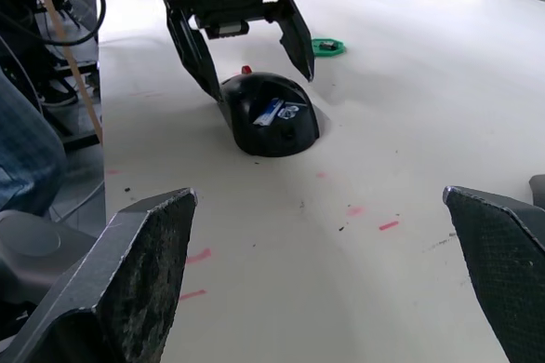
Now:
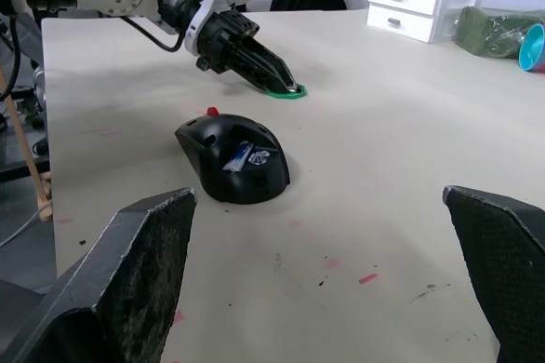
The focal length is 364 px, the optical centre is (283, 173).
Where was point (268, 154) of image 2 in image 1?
[297, 109]
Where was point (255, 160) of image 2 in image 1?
[284, 115]
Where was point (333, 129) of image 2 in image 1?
[369, 85]
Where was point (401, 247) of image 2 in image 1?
[426, 197]
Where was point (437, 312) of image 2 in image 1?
[455, 258]
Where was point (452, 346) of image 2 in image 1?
[466, 290]
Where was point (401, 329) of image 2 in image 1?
[415, 273]
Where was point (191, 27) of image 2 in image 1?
moved
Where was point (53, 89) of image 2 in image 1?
[106, 61]
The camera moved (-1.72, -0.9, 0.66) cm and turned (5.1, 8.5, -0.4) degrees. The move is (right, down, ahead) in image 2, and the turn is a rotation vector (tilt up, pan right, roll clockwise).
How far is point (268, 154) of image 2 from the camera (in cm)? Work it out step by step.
Match in image 1: (297, 109)
Lens distortion: small
Corrected for the turn = (297, 109) rotated by (-5.1, -8.5, 0.4) degrees = (243, 142)
Parallax in x = 243 - 268 = -25 px
Pixels from centre = 243 - 283 = -40 px
Depth = (focal length * move right - pixels from centre * move ahead) / parallax = (364 * (-1.72) - (-40) * 0.66) / (-25) = (-626.08 - (-26.4)) / (-25) = -599.68 / (-25) = 24.0 cm
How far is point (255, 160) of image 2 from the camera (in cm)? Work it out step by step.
Match in image 1: (284, 115)
Lens distortion: small
Corrected for the turn = (284, 115) rotated by (-5.1, -8.5, 0.4) degrees = (230, 147)
Parallax in x = 230 - 255 = -25 px
Pixels from centre = 230 - 283 = -53 px
Depth = (focal length * move right - pixels from centre * move ahead) / parallax = (364 * (-1.72) - (-53) * 0.66) / (-25) = (-626.08 - (-34.98)) / (-25) = -591.1 / (-25) = 23.6 cm
